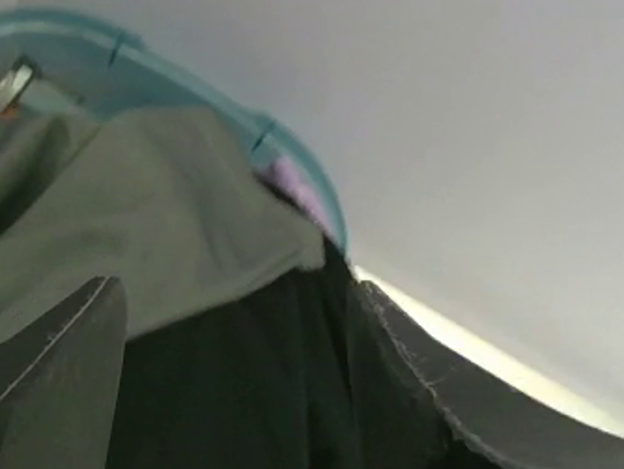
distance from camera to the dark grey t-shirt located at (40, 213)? The dark grey t-shirt located at (40, 213) sits about 0.310 meters away.
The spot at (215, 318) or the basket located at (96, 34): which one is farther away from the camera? The basket located at (96, 34) is more distant.
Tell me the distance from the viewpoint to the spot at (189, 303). Roughly 0.303 meters from the viewpoint.
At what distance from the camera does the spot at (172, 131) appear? Approximately 0.346 meters.
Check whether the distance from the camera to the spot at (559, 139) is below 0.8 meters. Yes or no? yes
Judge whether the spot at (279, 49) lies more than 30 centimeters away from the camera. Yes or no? yes
